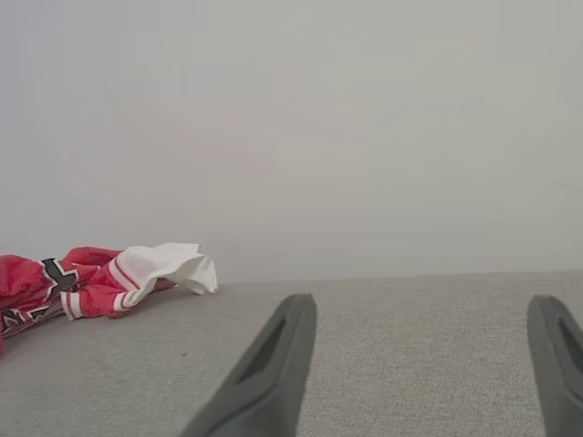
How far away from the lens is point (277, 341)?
0.098 metres

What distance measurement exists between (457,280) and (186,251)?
279mm

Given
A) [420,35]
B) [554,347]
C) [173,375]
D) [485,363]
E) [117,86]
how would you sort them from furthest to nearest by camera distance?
1. [117,86]
2. [420,35]
3. [173,375]
4. [485,363]
5. [554,347]

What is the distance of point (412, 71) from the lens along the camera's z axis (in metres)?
0.601

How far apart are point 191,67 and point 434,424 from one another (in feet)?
1.803

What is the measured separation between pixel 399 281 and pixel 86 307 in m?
0.311

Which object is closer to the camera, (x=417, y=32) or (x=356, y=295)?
(x=356, y=295)

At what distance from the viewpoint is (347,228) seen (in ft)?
2.325

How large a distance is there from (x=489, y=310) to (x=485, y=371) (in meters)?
0.076

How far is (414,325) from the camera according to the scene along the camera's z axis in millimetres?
397

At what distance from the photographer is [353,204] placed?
693 mm

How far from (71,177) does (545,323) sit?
0.846 m

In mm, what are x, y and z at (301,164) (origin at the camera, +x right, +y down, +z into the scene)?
(15, -68, 702)

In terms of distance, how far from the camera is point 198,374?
414mm

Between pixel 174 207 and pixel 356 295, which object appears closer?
pixel 356 295

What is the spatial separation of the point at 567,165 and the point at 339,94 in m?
0.277

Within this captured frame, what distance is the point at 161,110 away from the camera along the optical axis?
0.752 metres

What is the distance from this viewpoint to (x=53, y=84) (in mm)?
804

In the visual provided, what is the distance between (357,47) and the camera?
61.6 centimetres

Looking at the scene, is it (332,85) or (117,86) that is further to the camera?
(117,86)

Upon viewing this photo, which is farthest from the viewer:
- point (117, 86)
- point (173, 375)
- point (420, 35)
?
point (117, 86)

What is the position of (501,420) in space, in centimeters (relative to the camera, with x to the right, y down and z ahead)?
(11.4, 11.2, 28.2)

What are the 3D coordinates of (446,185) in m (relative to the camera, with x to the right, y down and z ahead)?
(0.185, -0.039, 0.634)
